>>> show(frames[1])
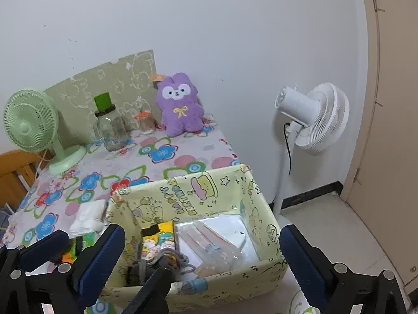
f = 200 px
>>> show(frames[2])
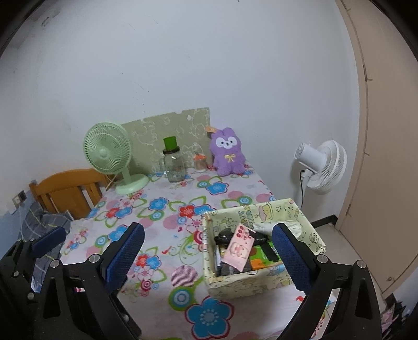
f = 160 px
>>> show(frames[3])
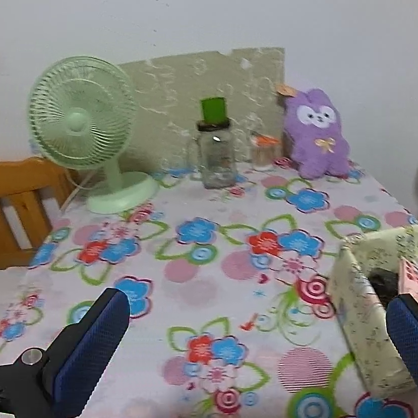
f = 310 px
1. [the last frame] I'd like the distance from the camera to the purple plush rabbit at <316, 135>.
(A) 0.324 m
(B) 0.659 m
B
